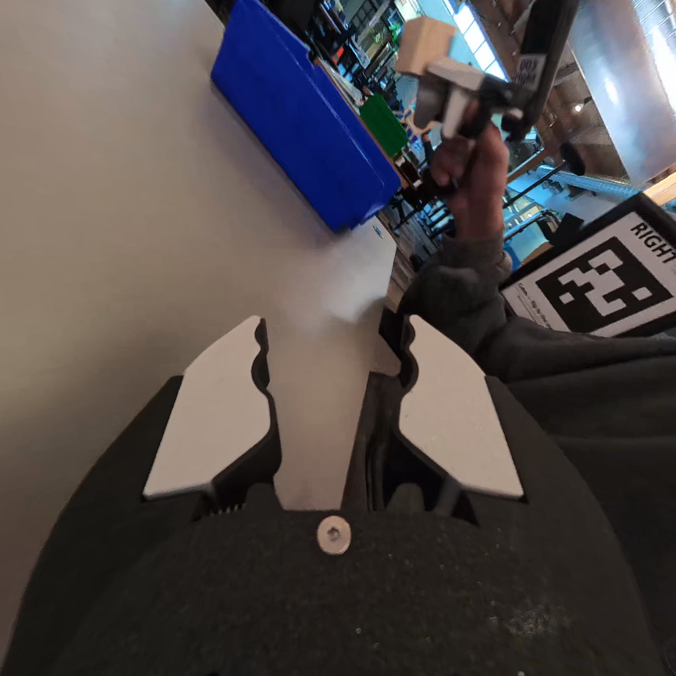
[INFO] depth of the spot at pixel (401, 419): 7.5 cm.
[INFO] camera range to the spot at pixel (660, 91): 275.6 cm.
[INFO] farther from lens, the spot at pixel (49, 221) or the spot at pixel (376, 376): The spot at pixel (376, 376).
[INFO] lens-to-spot at pixel (174, 319) distance: 18.1 cm.
[INFO] which nearer the spot at pixel (303, 312) or the spot at pixel (623, 54): The spot at pixel (303, 312).
